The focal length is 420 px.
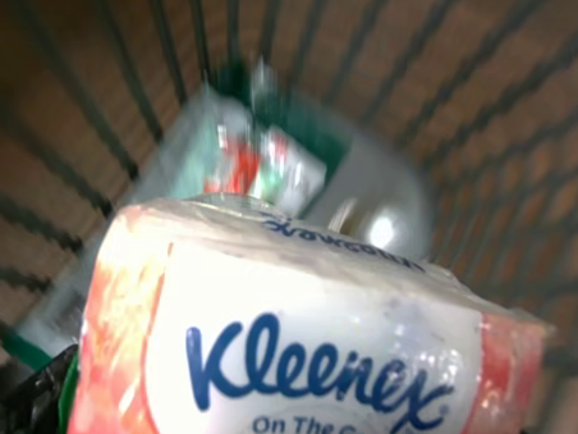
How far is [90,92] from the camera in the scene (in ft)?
0.724

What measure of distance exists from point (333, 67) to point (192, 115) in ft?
0.386

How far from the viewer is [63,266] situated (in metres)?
0.286

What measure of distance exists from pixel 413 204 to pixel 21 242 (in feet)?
0.990

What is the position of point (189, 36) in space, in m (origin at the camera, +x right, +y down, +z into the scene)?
(-0.070, -0.127, 0.286)

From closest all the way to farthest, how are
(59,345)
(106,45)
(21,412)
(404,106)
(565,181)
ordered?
(21,412)
(106,45)
(565,181)
(59,345)
(404,106)

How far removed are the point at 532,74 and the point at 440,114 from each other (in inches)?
2.69

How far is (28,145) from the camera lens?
19.7cm

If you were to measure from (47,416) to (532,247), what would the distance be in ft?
0.802

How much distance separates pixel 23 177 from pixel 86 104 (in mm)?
53

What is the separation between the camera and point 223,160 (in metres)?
0.313

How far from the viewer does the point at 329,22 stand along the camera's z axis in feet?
0.958

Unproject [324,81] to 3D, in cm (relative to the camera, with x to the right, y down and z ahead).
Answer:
(2.7, -11.0, 34.1)

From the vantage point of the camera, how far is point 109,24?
0.206 meters

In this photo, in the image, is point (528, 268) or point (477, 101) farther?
point (477, 101)

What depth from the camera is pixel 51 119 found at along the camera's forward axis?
20.4 centimetres

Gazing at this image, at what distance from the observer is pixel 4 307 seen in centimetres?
24.7

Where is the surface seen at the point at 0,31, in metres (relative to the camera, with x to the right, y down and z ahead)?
(-0.113, -0.073, 0.151)

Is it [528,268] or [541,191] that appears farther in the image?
[541,191]

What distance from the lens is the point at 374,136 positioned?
1.210ft

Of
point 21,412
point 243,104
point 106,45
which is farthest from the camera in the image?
point 243,104

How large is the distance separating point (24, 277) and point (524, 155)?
12.95 inches

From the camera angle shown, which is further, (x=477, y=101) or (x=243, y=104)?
(x=243, y=104)
